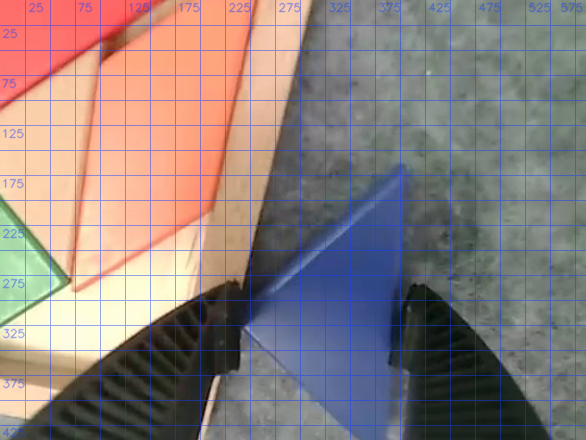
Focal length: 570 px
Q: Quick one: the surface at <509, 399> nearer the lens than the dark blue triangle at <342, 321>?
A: yes
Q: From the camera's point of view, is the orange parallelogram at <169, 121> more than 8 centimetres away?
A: yes
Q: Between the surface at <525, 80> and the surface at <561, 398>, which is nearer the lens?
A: the surface at <525, 80>
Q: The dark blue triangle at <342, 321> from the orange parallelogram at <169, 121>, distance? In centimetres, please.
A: about 5.3 centimetres
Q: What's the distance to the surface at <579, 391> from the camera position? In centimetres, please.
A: about 13.1 centimetres
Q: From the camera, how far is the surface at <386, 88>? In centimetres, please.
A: about 10.9 centimetres
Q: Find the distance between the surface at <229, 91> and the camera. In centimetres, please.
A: about 10.6 centimetres
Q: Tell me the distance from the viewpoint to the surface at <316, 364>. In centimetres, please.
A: about 11.9 centimetres
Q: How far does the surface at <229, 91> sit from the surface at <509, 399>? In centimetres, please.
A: about 7.1 centimetres
